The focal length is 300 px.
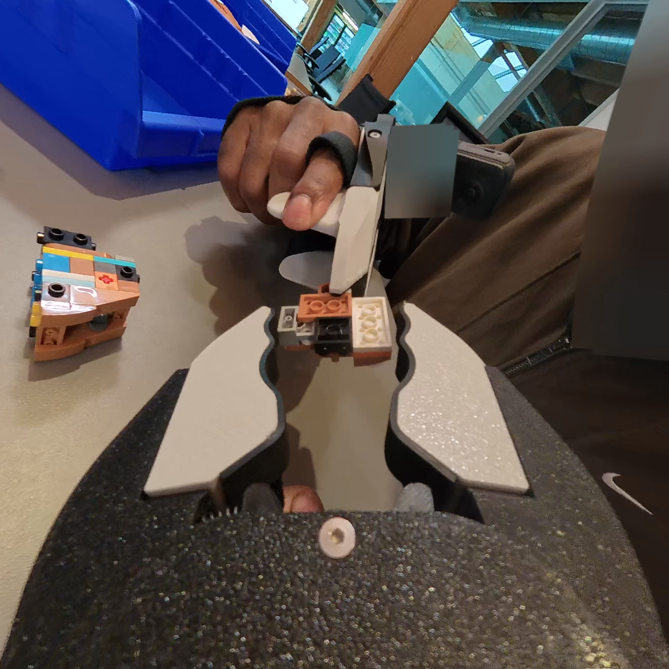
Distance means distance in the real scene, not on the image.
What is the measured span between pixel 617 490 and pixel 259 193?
0.283 m

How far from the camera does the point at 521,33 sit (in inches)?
130.20

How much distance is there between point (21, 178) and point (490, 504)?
0.885 feet

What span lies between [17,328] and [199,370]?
10.6 cm

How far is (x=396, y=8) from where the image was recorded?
1345 millimetres

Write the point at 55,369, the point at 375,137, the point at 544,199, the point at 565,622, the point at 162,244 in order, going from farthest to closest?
the point at 544,199, the point at 162,244, the point at 375,137, the point at 55,369, the point at 565,622

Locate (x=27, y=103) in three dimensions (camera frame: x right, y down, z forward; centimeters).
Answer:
(-20.9, -15.8, 21.0)

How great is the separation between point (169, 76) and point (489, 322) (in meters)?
0.444

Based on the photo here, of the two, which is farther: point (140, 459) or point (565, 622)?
point (140, 459)

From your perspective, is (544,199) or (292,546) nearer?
(292,546)

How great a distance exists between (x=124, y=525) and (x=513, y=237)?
345mm

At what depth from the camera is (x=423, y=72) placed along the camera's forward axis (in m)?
4.103

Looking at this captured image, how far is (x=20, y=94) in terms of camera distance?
0.680 feet

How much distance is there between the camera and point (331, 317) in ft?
0.438

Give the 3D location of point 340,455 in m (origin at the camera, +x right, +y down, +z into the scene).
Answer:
(0.004, 0.079, 0.201)

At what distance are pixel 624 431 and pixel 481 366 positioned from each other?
0.581ft

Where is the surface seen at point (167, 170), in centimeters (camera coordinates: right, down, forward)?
(-14.7, -14.5, 27.0)

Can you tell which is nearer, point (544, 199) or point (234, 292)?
point (234, 292)

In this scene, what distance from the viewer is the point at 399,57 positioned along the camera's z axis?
1377 mm

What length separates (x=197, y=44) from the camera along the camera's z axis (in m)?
0.326

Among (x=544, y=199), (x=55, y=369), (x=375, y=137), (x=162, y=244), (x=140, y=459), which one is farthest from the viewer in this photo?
(x=544, y=199)

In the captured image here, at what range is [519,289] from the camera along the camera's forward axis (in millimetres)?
275

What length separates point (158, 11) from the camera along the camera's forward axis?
1.046 ft
